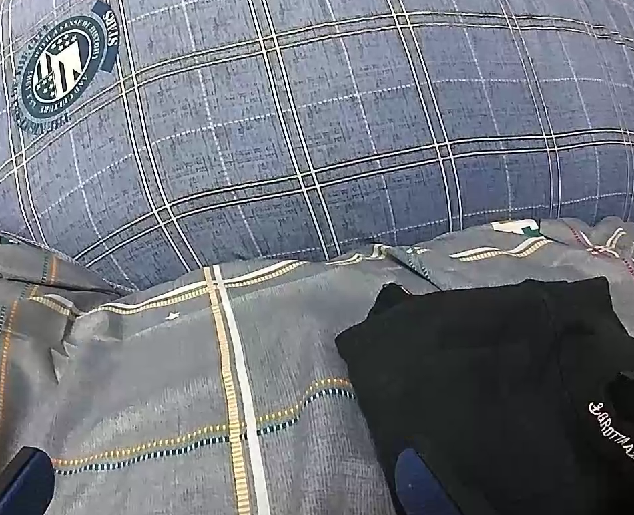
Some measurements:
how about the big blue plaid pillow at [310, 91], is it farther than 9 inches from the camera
Yes.
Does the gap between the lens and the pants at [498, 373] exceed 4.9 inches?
Yes.
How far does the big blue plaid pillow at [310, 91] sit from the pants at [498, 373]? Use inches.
My estimate is 13.1 inches.
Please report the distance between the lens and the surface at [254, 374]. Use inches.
The camera is 10.9 inches from the surface at [254, 374].
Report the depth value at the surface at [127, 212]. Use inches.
About 16.1 inches.
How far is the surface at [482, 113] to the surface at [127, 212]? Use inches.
Around 16.3 inches, point to point.
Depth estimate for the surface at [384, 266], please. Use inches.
About 15.4 inches from the camera.
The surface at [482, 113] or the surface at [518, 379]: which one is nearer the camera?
Pretty sure it's the surface at [518, 379].
